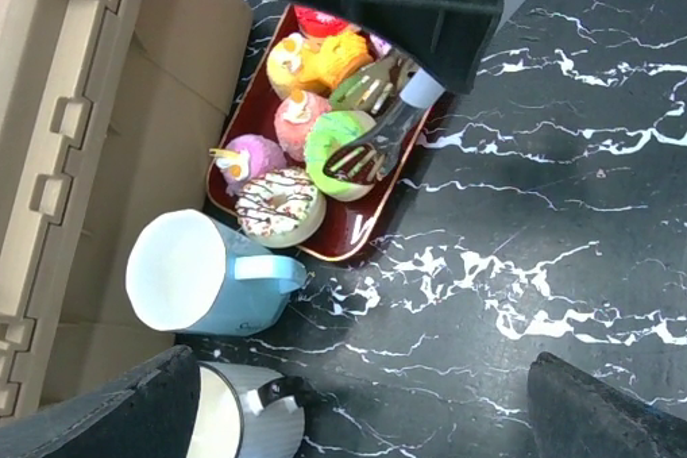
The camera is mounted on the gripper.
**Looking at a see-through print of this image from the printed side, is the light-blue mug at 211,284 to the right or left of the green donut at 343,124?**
Left.

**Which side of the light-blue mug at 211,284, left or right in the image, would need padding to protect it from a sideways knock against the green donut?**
Right.

